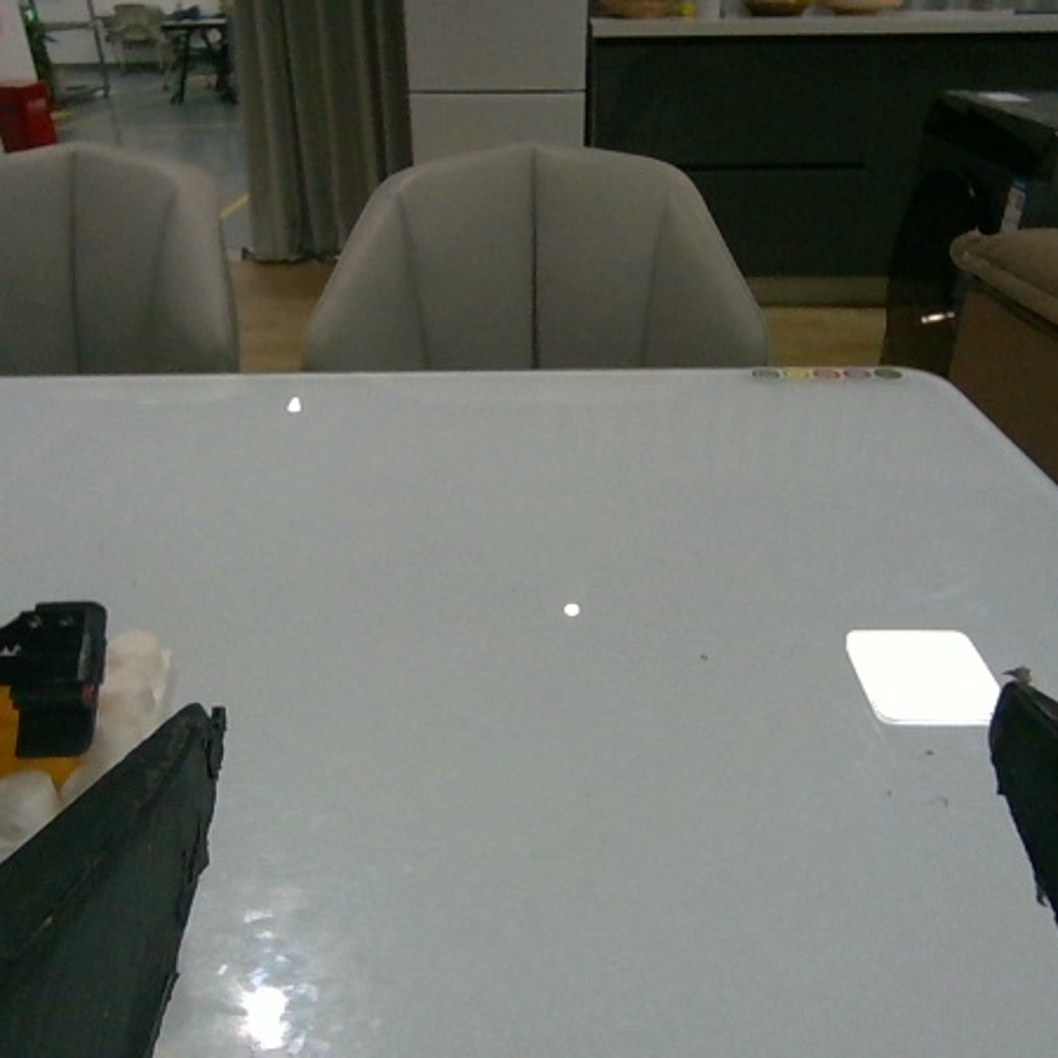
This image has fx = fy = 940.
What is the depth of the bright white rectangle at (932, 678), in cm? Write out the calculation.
True size ≈ 7.3 cm
Opposite edges: (859, 678), (993, 678)
Size in the image = 993 - 859 = 134 px
Depth = focal length * true size / size in the image = 940 * 7.3 / 134 = 51.2 cm
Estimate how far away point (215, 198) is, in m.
1.00
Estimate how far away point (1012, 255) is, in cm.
156.2
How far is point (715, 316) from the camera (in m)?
0.94
